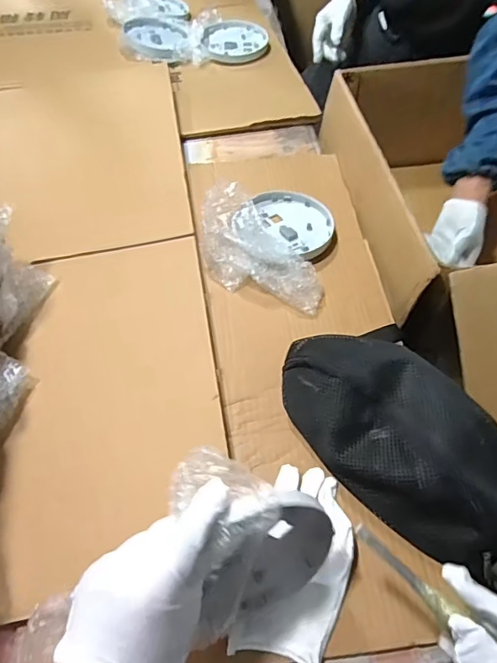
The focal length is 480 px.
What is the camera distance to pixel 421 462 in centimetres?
42.0

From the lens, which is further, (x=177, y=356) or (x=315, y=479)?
(x=177, y=356)

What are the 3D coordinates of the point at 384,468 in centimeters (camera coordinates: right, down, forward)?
(12.6, 12.7, 43.7)

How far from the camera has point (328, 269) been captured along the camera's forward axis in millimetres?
644

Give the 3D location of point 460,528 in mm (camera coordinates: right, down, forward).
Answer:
(182, 170, 402)

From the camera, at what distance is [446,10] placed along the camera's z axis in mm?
849

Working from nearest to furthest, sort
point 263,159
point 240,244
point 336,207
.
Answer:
point 240,244 → point 336,207 → point 263,159

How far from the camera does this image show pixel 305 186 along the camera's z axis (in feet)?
2.453

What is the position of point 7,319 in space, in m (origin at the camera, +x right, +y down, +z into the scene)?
(-0.265, -0.012, 0.543)

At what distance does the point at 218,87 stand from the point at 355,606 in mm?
833

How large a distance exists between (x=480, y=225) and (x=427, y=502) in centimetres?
48.0

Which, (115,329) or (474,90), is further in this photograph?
(474,90)

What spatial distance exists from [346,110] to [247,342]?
1.412 ft

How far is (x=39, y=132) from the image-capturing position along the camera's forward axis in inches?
31.54

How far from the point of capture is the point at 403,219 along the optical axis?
0.608 m

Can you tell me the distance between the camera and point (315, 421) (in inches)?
18.75

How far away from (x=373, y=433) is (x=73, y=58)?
874mm

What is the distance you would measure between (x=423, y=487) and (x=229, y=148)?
0.623 meters

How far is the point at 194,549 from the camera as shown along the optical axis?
0.301 m

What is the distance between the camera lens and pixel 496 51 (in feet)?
2.479

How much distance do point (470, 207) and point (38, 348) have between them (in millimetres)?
638

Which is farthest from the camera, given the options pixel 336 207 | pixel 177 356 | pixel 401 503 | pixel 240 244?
pixel 336 207

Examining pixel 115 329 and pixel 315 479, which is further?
pixel 115 329
